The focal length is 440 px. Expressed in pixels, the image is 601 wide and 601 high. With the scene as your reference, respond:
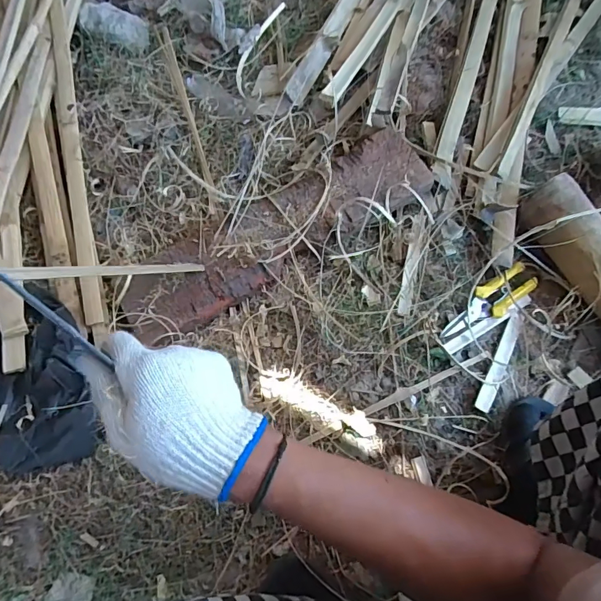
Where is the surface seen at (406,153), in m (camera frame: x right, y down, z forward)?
(0.158, -0.219, 0.652)

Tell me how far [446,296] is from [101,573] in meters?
0.573

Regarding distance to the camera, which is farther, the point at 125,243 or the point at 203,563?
the point at 125,243

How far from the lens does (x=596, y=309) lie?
62.6cm

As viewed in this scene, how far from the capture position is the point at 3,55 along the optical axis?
730 mm

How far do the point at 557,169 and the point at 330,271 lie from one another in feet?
1.367

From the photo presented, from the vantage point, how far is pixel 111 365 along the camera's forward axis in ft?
0.994

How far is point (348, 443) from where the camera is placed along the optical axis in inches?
23.41

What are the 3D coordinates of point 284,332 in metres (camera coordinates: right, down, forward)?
(-0.024, 0.047, 0.636)

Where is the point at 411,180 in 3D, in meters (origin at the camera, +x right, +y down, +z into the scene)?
(0.158, -0.169, 0.620)

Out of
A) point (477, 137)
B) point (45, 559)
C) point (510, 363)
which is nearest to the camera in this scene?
point (45, 559)

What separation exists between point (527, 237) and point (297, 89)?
422 mm

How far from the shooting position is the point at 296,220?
2.084 ft

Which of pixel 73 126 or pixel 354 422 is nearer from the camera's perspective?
pixel 354 422

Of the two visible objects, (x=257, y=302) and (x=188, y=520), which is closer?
(x=188, y=520)

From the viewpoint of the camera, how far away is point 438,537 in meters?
0.302

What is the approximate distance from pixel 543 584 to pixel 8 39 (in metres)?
1.011

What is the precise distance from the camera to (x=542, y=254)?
655 mm

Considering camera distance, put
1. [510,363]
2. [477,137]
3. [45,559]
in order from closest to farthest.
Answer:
[45,559]
[510,363]
[477,137]

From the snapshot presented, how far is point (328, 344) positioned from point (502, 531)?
0.337 meters

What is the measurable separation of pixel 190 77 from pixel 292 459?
0.690 m

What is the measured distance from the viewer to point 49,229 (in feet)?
2.107

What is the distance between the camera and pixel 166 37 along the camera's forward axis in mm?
731
